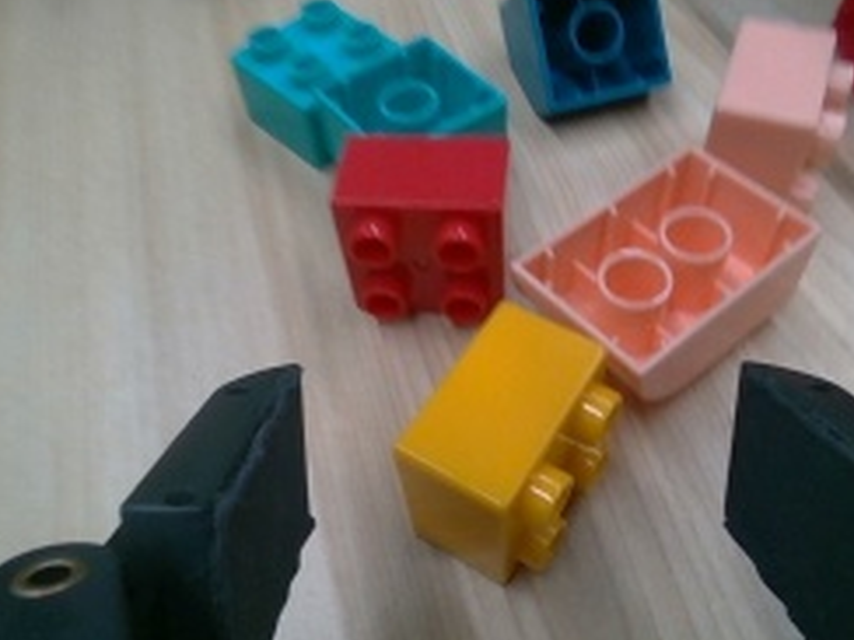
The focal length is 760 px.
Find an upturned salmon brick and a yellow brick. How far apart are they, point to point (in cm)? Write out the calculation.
Upturned salmon brick: pixel (666, 274), depth ≈ 13.3 cm
Yellow brick: pixel (502, 445), depth ≈ 10.9 cm
Gap across the image ≈ 4.1 cm
Depth gap = 13.3 − 10.9 = 2.4 cm
Total distance = √(gap across the image² + depth gap²) = √(4.1² + 2.4²) = 4.8 cm
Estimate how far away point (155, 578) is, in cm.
6.7
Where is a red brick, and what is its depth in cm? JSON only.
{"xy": [421, 222], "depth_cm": 13.8}
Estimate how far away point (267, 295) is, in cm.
16.6
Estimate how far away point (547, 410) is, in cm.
11.1
